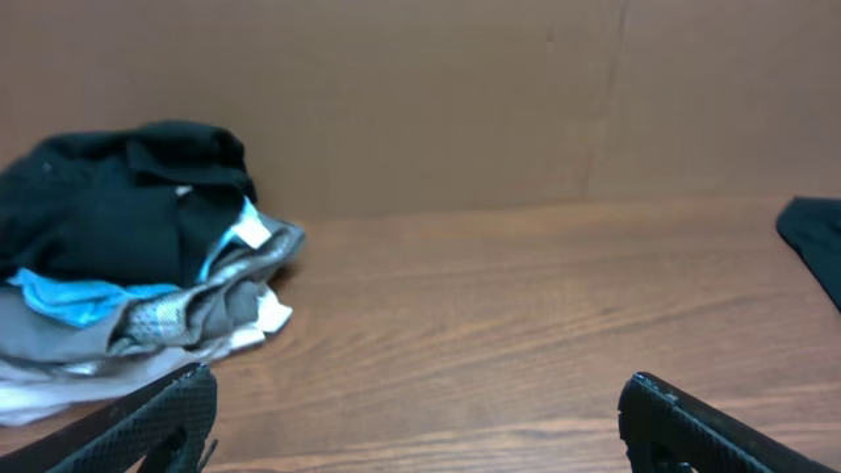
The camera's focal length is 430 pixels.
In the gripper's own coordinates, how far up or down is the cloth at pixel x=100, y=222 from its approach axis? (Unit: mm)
59 mm down
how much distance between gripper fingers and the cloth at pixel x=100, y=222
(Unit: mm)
336 mm
